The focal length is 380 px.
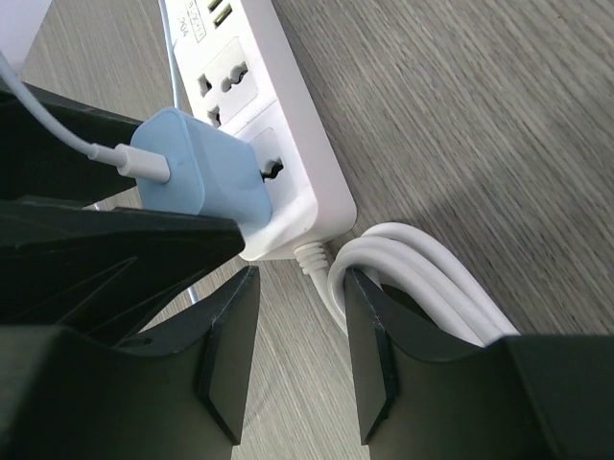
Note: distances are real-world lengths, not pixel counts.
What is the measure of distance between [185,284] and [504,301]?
11.0cm

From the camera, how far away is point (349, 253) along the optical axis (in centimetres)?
13.9

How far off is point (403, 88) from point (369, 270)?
0.248 ft

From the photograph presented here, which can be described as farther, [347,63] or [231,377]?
[347,63]

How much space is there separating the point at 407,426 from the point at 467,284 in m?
0.077

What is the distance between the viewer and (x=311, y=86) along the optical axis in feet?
0.586

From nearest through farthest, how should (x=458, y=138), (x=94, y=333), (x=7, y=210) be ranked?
1. (x=7, y=210)
2. (x=94, y=333)
3. (x=458, y=138)

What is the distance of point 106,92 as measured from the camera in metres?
0.288

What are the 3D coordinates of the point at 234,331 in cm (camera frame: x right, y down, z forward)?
(-2.0, 2.7, 10.1)

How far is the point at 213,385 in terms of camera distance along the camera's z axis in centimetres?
8.0

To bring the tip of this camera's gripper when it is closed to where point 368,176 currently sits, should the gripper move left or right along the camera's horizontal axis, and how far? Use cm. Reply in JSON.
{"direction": "right", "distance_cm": 2.9}

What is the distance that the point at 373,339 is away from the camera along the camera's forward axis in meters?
0.083

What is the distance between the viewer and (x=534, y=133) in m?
0.126

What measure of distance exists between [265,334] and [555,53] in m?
0.171

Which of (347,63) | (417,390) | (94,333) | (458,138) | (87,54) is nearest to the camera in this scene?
(417,390)

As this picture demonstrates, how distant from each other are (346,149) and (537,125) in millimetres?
74

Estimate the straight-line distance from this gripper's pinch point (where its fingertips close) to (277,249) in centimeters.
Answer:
1.4

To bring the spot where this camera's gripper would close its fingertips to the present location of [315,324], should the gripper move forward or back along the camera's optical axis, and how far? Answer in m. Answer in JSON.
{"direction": "forward", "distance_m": 0.029}

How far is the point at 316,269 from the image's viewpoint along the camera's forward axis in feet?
0.509

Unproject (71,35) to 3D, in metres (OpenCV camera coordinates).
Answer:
(-0.205, -0.168, 0.322)

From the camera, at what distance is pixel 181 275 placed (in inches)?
4.70

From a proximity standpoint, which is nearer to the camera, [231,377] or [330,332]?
[231,377]

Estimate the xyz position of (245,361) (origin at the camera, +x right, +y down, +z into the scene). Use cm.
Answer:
(-2.0, 4.1, 11.7)

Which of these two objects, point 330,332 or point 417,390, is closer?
point 417,390

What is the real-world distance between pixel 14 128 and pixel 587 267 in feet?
0.611

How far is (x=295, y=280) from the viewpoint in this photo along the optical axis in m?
0.185

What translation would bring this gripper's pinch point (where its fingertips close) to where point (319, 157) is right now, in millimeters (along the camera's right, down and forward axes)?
(8, -48, 7)
